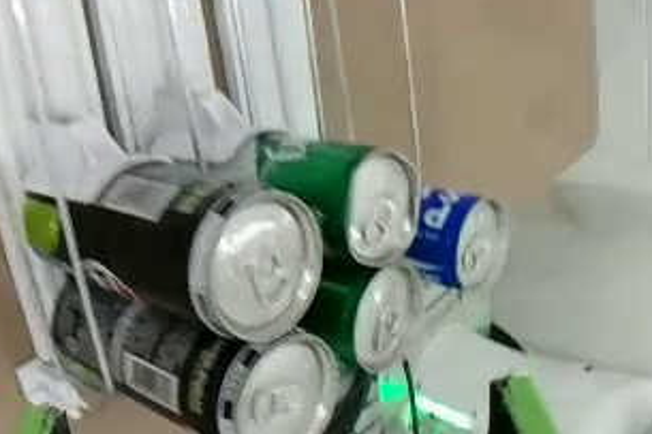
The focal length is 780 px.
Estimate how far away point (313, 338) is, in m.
0.290
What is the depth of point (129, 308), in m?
0.320
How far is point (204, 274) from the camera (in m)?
0.251
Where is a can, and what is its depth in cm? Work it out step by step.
Position in the image: (460, 246)
Edge pixels: (449, 284), (472, 195)
Size in pixels = √((472 - 449)² + (284 - 195)²) = 92 px
True size ≈ 4.6 cm
Distance from the camera = focal length · true size / size in pixels = 780 · 4.6 / 92 = 39.0 cm
